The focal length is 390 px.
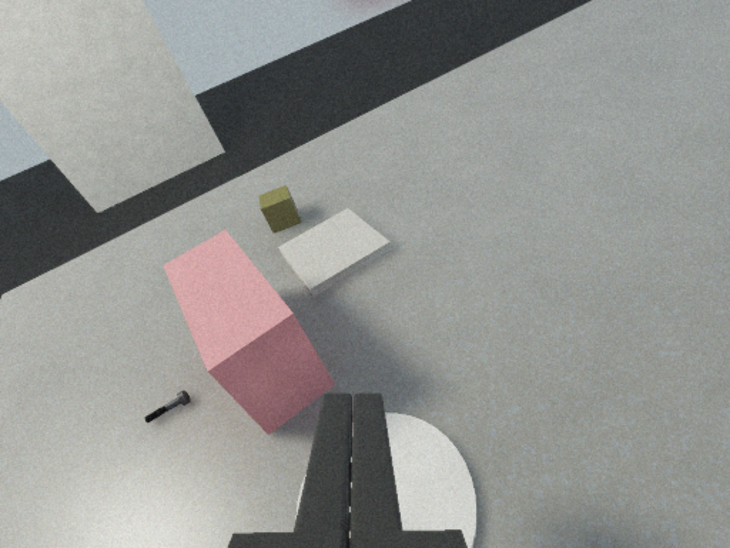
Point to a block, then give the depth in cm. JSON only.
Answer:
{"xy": [247, 333], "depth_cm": 20.1}

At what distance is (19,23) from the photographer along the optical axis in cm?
181.1

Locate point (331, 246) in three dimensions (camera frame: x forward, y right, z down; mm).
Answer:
(341, -29, -24)

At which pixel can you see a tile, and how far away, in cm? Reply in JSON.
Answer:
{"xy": [334, 250], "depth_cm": 33.5}

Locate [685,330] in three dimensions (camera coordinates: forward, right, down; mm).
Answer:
(211, 173, 30)

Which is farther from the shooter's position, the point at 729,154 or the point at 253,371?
the point at 729,154

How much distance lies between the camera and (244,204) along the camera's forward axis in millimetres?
466

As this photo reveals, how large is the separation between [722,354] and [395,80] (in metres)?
2.785

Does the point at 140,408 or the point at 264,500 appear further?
the point at 140,408

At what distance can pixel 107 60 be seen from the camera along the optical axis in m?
2.023

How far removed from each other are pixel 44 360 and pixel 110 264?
0.132 m

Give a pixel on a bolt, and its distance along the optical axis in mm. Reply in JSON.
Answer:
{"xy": [170, 406], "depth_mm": 262}

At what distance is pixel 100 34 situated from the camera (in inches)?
77.26

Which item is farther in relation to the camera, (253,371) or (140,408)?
(140,408)

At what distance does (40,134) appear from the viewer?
6.693 ft

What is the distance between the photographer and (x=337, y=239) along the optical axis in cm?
34.6

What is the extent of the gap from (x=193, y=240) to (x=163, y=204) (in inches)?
78.58

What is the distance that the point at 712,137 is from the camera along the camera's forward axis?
322mm

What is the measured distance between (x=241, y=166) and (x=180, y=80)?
1.892 feet

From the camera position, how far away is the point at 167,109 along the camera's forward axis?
88.65 inches
